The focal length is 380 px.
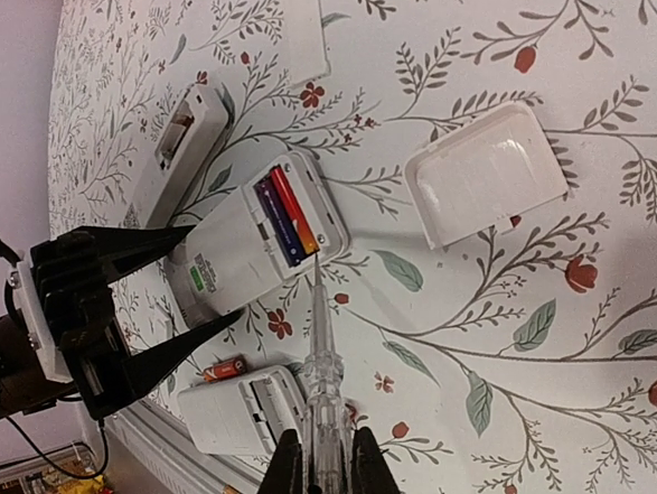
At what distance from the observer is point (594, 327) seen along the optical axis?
111 mm

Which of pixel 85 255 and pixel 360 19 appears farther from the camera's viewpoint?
pixel 360 19

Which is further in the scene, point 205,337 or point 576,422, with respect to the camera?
point 205,337

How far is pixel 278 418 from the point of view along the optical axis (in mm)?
214

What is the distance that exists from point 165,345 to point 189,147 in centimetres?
11.7

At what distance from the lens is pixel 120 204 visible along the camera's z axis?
337 millimetres

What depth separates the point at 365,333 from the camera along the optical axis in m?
0.174

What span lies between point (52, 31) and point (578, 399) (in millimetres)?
968

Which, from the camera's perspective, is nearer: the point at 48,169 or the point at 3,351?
the point at 3,351

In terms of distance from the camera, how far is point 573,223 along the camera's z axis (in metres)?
0.114

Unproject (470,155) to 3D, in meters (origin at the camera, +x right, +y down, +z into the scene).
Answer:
(0.052, -0.034, 0.131)

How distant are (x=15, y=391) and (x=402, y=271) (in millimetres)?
214

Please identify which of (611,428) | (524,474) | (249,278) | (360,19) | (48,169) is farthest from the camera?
(48,169)

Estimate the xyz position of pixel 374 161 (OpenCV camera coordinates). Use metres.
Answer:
(0.020, -0.037, 0.161)

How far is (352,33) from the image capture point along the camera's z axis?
6.29 inches

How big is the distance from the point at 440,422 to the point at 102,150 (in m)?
0.410

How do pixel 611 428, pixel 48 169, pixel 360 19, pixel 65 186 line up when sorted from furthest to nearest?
pixel 48 169
pixel 65 186
pixel 360 19
pixel 611 428

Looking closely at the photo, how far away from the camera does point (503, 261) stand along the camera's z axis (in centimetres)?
13.2

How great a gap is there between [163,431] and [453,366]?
1.080 feet

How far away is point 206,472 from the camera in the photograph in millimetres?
297

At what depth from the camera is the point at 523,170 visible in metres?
0.121

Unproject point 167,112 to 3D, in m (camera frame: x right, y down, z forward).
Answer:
(-0.125, -0.104, 0.266)

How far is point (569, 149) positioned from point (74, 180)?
55.4 cm
